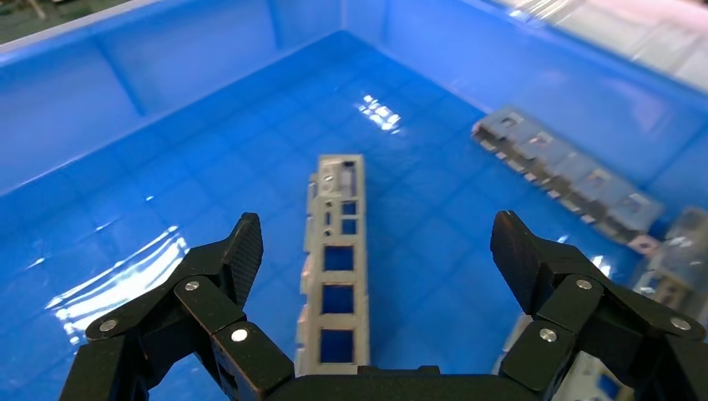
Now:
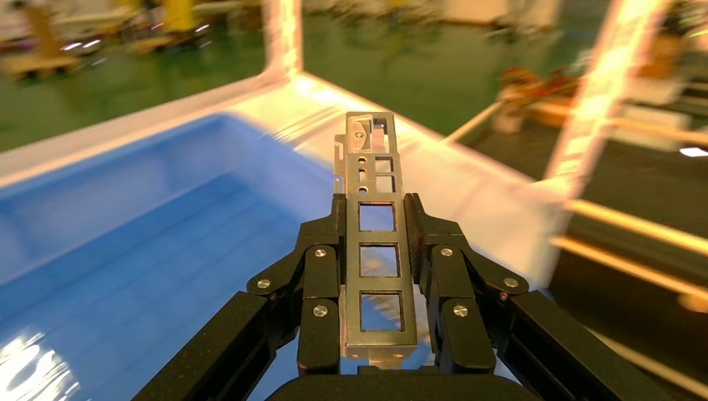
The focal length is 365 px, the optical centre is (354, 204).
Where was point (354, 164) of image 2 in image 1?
moved
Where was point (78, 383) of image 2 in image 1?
hidden
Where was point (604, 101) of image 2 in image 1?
out of view
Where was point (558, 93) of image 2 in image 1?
out of view
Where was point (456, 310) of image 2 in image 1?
on the gripper
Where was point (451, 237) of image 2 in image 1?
on the gripper
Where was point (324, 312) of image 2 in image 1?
on the gripper
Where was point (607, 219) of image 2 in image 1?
out of view
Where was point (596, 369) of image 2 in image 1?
on the gripper
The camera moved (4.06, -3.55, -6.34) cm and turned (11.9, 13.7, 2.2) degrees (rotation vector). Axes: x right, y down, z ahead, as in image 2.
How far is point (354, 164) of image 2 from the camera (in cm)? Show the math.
Match in image 1: it moved, so can't triangulate
Depth ≈ 16.9 cm
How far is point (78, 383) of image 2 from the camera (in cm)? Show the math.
Match in image 1: hidden, so can't triangulate
Depth ≈ 27.2 cm
